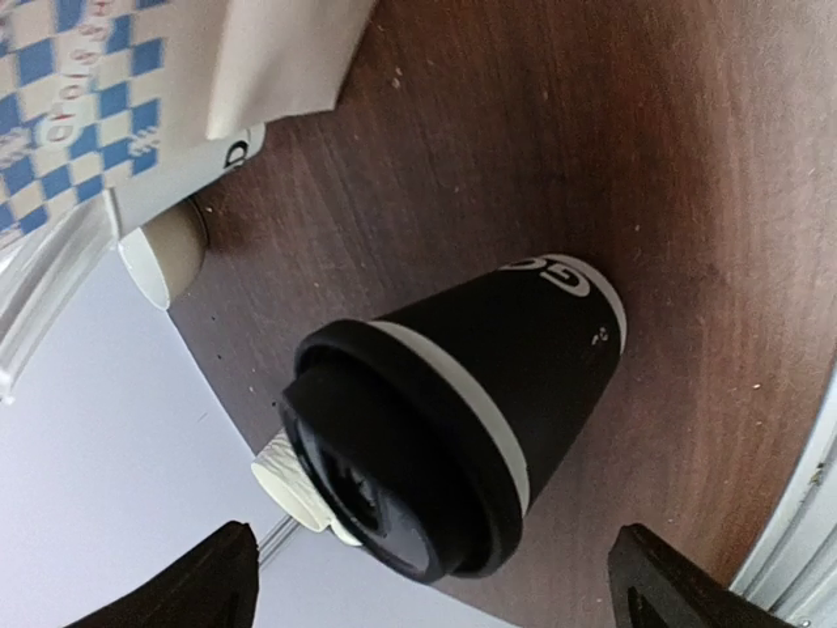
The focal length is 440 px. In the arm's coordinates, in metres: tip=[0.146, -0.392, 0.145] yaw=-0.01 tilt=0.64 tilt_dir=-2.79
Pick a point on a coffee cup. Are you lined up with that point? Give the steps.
Coffee cup: at (458, 406)
Spot straight below the gripper: (434, 555)
Gap right in the picture ≈ -0.010 m (measured in the arm's xy plane; from this camera angle, the point appears right of the landing spot)
Gap up in the picture ≈ 0.024 m
Picture right, in the arm's axes = (cos(yaw), sin(yaw)) = (cos(-0.01), sin(-0.01)) = (1.000, -0.010)
Picture up, in the arm's axes = (-sin(yaw), cos(yaw)) = (0.010, 1.000)
Move = gap right × picture right + gap up × picture up = -0.010 × (1.000, -0.010) + 0.024 × (0.010, 1.000) = (-0.010, 0.024) m
New position = tip + move = (0.146, -0.392) + (-0.010, 0.024) = (0.136, -0.368) m
Distance to move = √((-0.010)² + 0.024²) = 0.026 m
Lined up (within 0.02 m)? 0.026 ≥ 0.02, so no
